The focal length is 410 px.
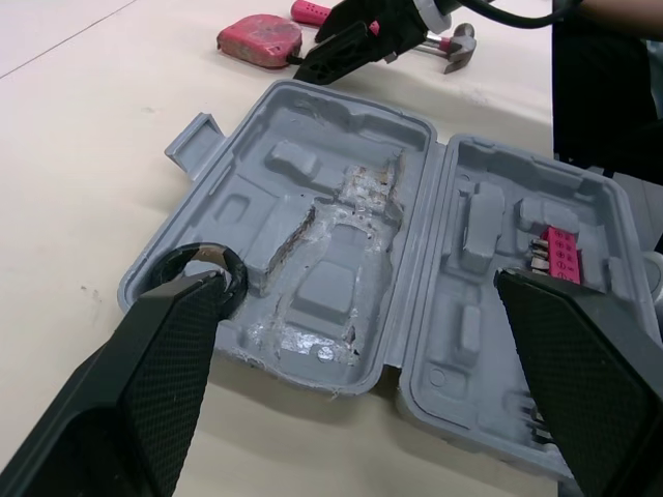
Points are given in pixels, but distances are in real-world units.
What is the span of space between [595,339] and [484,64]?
0.384 meters

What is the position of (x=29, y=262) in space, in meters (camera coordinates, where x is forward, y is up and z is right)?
(0.207, -0.008, -0.154)

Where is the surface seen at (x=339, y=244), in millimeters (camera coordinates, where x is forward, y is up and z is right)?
(222, 1, 5)

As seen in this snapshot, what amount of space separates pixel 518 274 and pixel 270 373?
0.105m

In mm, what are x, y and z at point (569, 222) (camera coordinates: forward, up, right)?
(237, 14, 142)

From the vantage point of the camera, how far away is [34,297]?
195 mm

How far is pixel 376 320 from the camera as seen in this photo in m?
0.194

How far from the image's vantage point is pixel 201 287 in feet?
0.279

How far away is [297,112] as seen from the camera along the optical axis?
0.287m

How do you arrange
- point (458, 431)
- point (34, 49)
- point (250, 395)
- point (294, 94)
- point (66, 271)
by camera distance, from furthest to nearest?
point (34, 49), point (294, 94), point (66, 271), point (250, 395), point (458, 431)

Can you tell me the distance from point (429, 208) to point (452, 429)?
121 millimetres

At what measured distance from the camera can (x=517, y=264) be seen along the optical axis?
0.227m

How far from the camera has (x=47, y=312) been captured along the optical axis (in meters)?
0.191

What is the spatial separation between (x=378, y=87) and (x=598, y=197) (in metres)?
0.183

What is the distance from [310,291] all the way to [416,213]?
0.253ft

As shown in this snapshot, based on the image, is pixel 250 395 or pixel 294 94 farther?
pixel 294 94

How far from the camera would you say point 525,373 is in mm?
88

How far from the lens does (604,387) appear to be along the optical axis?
0.205 ft

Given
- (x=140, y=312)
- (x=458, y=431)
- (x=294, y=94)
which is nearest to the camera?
(x=140, y=312)

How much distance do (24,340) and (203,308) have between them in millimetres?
150

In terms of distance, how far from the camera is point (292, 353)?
0.596 ft

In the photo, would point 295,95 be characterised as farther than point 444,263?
Yes

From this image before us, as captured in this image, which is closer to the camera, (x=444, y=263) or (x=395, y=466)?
(x=395, y=466)
